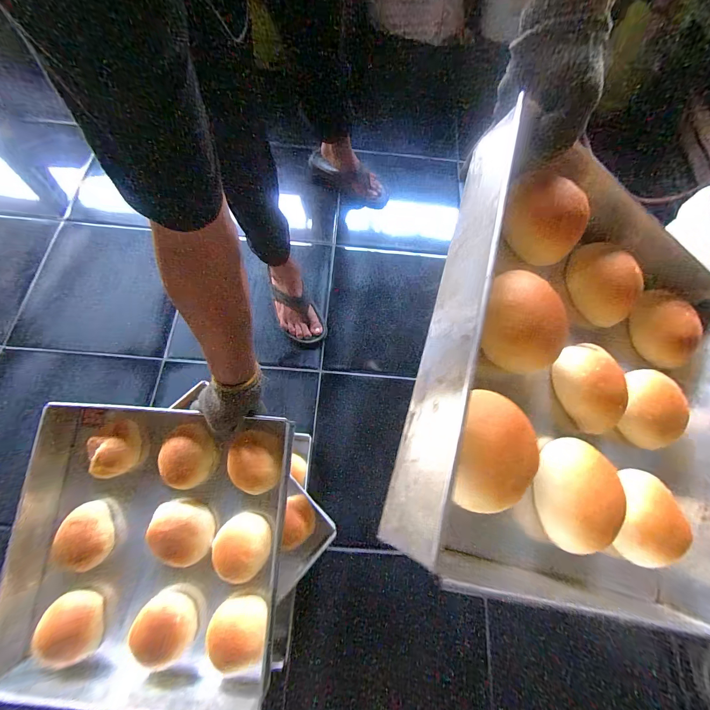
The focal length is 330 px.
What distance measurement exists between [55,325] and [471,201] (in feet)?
3.396

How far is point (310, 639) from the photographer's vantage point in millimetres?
633

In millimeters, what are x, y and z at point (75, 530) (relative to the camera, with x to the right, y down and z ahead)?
(-441, 276, 519)

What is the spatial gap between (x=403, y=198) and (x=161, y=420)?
94.0 cm

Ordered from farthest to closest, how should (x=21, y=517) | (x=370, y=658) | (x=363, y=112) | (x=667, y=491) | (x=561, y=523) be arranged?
(x=363, y=112) → (x=370, y=658) → (x=21, y=517) → (x=667, y=491) → (x=561, y=523)

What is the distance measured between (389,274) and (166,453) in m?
0.743

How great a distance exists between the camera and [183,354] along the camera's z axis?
859mm

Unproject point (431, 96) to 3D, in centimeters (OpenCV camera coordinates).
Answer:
(21.8, -74.0, 94.1)

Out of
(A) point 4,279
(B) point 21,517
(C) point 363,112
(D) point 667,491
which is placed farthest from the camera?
(A) point 4,279

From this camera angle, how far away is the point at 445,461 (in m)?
0.205

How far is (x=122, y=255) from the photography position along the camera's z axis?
1035 millimetres

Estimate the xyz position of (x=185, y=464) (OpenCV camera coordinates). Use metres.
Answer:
(-0.280, 0.182, 0.543)

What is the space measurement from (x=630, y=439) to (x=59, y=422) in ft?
2.781

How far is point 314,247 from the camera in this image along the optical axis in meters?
0.977

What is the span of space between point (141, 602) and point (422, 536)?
622 mm

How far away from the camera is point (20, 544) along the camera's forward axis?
1.664ft

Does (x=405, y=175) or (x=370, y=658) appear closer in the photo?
(x=370, y=658)

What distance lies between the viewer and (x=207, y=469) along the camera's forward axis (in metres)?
0.564

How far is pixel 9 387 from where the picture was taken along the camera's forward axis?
2.602 ft

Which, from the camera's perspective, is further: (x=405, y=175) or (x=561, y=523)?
(x=405, y=175)

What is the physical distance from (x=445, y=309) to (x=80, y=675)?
79.1 centimetres

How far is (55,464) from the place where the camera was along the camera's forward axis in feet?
1.822

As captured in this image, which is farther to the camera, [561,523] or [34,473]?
[34,473]
